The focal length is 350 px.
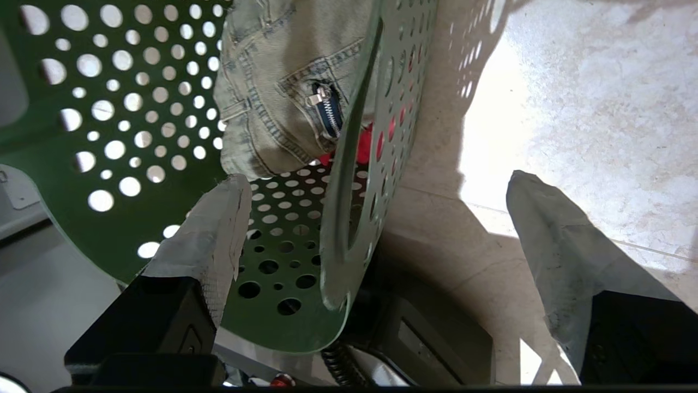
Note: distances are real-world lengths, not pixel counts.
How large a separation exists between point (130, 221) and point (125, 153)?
0.070 meters

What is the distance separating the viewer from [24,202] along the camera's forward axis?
0.738 metres

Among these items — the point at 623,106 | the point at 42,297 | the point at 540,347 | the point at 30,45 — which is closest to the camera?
the point at 30,45

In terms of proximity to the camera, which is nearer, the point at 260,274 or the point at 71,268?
the point at 260,274

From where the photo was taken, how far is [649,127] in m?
0.374

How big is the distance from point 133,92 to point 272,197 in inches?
7.04

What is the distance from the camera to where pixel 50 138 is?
0.295 metres

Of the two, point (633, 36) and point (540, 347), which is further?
point (540, 347)

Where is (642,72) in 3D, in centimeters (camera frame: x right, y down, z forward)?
(29.9, -12.9, 35.6)

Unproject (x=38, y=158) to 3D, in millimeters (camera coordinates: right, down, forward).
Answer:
(-264, -34, 293)

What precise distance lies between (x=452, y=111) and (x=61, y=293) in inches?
40.20

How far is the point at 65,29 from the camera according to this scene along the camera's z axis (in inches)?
10.95

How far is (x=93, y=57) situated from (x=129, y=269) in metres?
0.191

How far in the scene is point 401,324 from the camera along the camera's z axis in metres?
0.360

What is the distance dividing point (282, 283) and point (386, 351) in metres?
0.115

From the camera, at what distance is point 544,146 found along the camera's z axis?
0.424 m

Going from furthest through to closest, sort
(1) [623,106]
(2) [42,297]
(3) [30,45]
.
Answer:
(2) [42,297] → (1) [623,106] → (3) [30,45]

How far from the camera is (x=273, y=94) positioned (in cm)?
33.2

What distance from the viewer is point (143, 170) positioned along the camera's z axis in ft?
1.223

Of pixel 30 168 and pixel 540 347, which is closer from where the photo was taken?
pixel 30 168

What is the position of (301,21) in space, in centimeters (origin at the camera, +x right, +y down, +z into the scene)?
(-4.3, -15.3, 30.3)

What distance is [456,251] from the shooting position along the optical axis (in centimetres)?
54.2

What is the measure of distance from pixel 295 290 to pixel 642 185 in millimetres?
407
